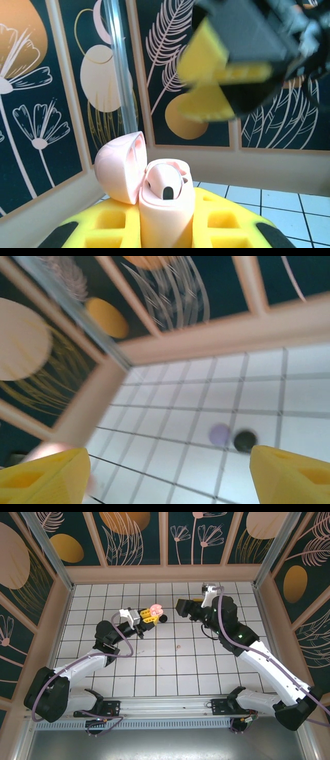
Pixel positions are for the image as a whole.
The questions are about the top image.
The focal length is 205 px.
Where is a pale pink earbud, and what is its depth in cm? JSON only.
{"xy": [164, 182], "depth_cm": 7.2}
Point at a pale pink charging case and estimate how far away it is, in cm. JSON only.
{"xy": [165, 216], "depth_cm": 6.5}
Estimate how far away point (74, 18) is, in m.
0.652
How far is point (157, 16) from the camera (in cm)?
73.4
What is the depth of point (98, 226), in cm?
6.6
